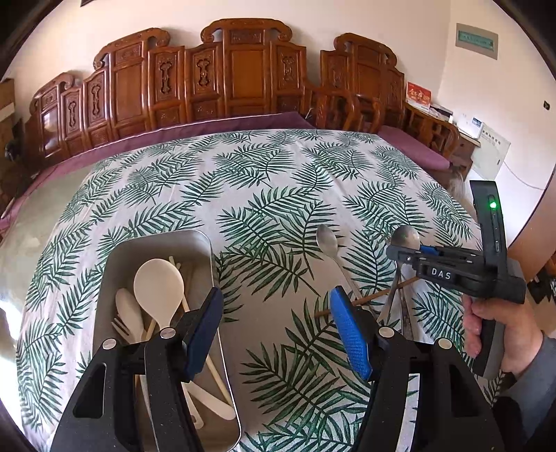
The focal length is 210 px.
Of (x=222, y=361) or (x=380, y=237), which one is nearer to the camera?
(x=222, y=361)

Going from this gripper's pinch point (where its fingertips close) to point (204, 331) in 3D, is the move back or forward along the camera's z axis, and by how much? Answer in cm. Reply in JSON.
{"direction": "back", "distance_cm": 4.8}

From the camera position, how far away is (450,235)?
1.040 ft

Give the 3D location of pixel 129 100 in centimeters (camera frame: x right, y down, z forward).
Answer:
(-85.6, -78.7, 82.3)

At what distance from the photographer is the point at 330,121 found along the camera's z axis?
85.4 cm

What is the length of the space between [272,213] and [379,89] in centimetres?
145.7

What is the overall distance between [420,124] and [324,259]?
1.496 meters

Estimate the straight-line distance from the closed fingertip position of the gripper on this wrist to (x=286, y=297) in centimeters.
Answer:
10.2

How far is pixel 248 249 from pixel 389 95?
159.9 cm

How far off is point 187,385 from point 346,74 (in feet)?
5.137

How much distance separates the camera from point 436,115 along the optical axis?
43.08 inches

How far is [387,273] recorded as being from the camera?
253 millimetres

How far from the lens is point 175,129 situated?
0.914 metres

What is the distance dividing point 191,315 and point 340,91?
93.3cm

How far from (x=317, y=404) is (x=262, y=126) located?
103.0 cm

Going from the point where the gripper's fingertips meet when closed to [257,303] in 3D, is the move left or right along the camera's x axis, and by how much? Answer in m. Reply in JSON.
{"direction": "left", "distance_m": 0.021}

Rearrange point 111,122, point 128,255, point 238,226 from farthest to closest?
1. point 111,122
2. point 238,226
3. point 128,255

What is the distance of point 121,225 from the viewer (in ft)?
0.936

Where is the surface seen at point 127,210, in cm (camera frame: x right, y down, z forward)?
(-26.7, -4.7, 31.1)

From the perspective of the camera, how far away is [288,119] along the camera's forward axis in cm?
103.0

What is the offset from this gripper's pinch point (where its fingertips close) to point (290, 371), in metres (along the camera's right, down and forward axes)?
(0.012, 0.091, 0.040)

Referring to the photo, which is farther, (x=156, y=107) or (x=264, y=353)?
(x=156, y=107)

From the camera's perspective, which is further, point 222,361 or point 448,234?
point 448,234

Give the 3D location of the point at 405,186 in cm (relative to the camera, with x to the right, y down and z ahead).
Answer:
(29.3, -11.6, 41.9)

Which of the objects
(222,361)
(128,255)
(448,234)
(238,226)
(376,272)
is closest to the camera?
(222,361)

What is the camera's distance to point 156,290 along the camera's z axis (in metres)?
0.187

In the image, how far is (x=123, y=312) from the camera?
16.4 centimetres
